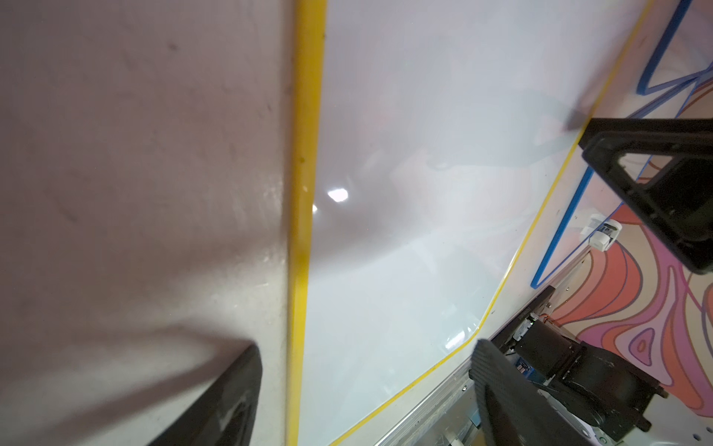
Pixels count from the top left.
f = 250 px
You're trying to reach the whiteboard at pixel <461, 87>. Move left or right?

Right.

From the tips of the fingers, how far forward along the approach axis is the whiteboard at pixel <461, 87> (millimetres)?

Approximately 33 millimeters.

